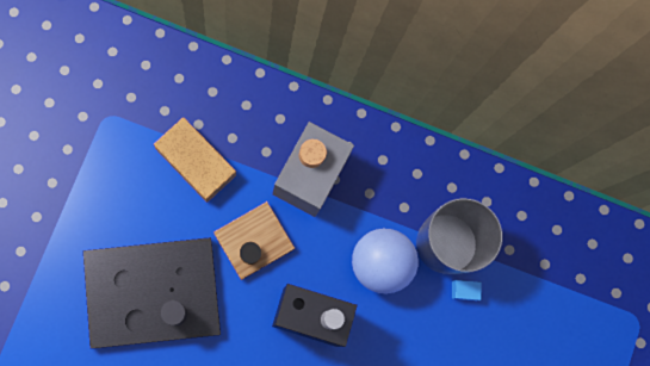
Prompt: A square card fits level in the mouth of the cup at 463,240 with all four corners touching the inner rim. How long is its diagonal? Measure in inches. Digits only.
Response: 2.8

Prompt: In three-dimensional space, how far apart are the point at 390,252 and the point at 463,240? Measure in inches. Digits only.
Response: 4.4

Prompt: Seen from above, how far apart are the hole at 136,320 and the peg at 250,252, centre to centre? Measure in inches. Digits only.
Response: 5.4

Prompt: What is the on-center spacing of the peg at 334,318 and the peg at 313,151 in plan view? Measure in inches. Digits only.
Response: 6.6

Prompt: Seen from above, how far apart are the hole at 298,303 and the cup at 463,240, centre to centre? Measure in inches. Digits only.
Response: 7.0

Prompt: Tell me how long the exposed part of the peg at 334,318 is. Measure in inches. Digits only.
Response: 1.4

